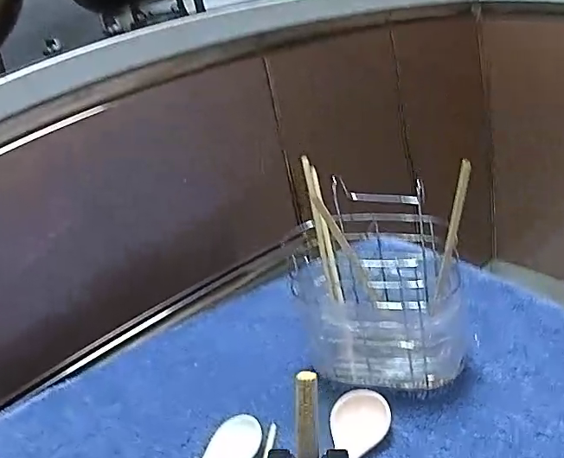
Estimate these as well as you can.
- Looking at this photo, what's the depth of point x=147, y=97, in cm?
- It's roughly 66.4 cm from the lens.
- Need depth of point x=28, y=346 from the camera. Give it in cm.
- Looks like 62.1 cm.
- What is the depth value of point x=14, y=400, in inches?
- Roughly 24.2 in.
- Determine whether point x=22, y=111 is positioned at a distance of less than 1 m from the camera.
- yes
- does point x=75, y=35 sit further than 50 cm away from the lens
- yes
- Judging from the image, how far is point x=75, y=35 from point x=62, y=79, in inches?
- It's about 24.4 in.
